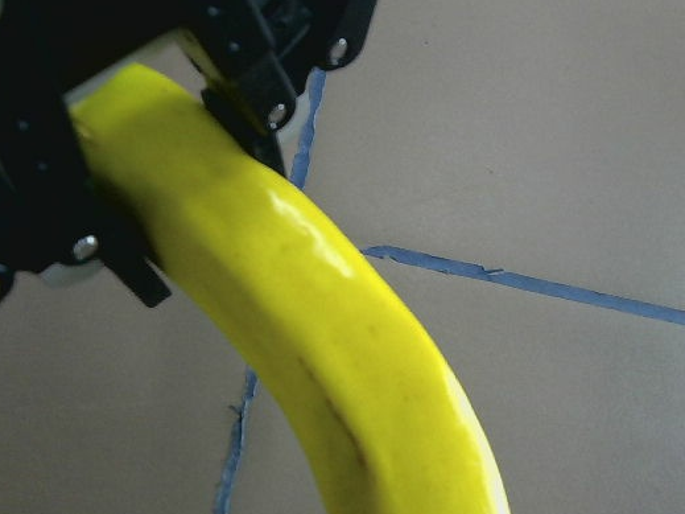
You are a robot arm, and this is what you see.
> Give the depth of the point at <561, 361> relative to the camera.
~358 mm.
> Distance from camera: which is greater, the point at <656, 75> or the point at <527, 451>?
The point at <656, 75>.
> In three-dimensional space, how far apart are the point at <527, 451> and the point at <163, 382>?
~198 mm.
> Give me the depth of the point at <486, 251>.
~384 mm.
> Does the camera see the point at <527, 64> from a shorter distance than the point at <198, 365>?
Nope.
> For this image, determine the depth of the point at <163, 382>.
~312 mm.
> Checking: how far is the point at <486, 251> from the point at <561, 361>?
~81 mm.
